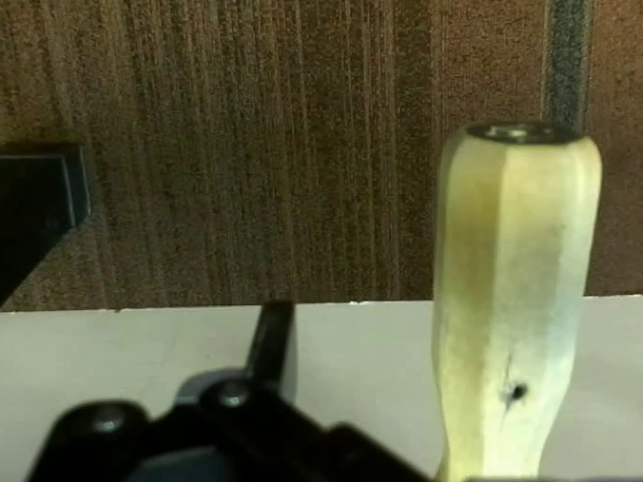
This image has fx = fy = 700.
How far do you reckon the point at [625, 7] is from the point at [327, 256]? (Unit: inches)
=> approx 22.1 inches
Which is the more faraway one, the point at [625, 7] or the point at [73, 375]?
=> the point at [625, 7]
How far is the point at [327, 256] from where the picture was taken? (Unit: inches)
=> That's 43.2 inches.
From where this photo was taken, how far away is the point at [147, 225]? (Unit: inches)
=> 42.1 inches or so.
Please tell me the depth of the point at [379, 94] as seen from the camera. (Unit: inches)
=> The depth is 39.6 inches.
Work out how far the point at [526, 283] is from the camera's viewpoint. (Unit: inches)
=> Roughly 6.1 inches from the viewpoint.
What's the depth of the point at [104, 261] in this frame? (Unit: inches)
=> It's 43.0 inches away.
